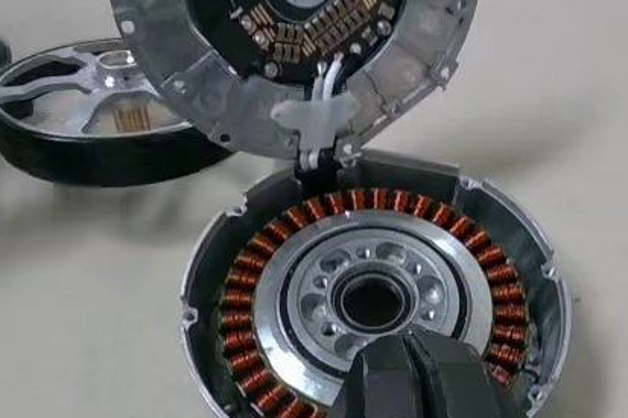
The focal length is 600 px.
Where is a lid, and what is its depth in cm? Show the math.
Position in the image: (289, 38)
Edge pixels: (126, 41), (463, 41)
Size in pixels = 463 − 126 = 337 px
Actual size ≈ 8.7 cm
Distance from the camera = focal length × actual size / size in pixels = 600 × 8.7 / 337 = 15.5 cm
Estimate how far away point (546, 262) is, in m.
0.153
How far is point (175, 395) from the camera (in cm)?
16.5
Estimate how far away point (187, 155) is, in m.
0.177
